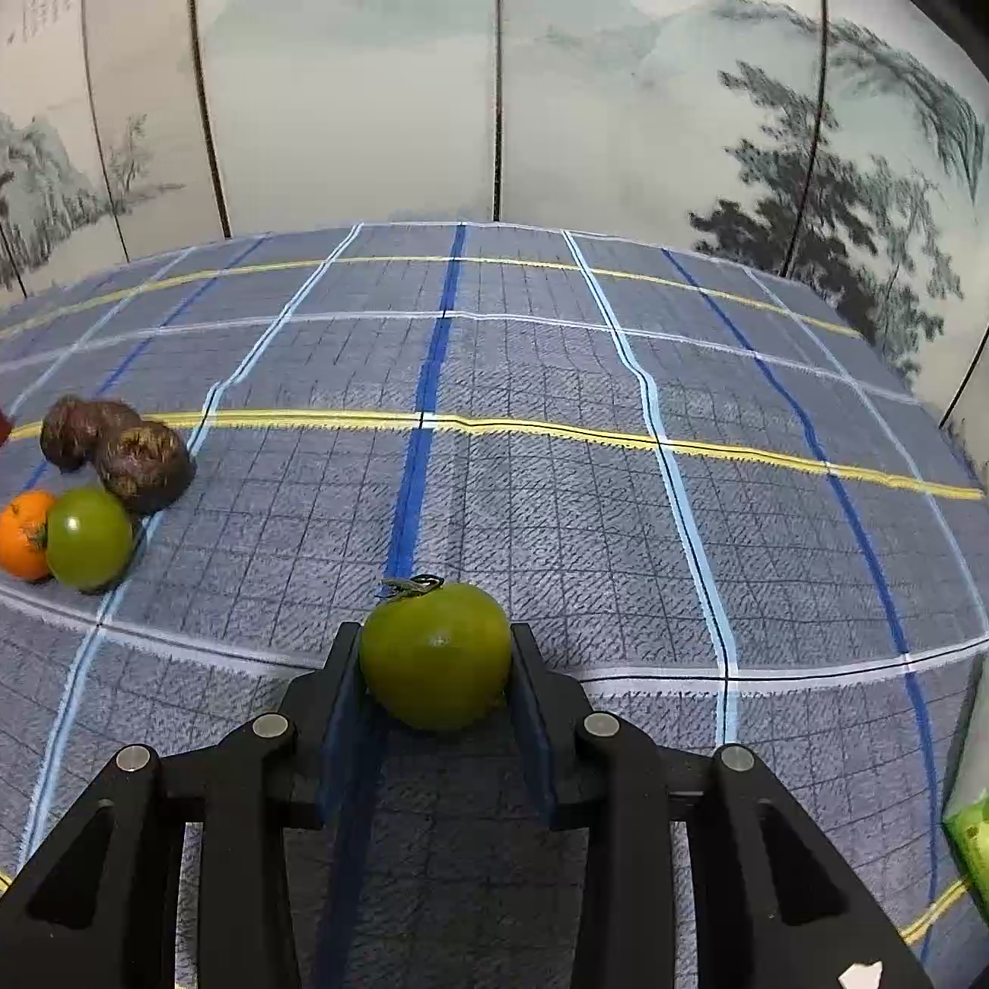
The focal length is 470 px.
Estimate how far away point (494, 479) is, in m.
0.171
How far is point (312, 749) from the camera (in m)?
0.072
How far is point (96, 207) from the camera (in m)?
0.771
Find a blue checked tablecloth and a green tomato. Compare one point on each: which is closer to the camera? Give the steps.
Blue checked tablecloth: pixel (513, 472), depth ~ 17.3 cm
Green tomato: pixel (435, 656), depth ~ 9.6 cm
Compare the depths: 9.6 < 17.3
Closer to the camera: green tomato
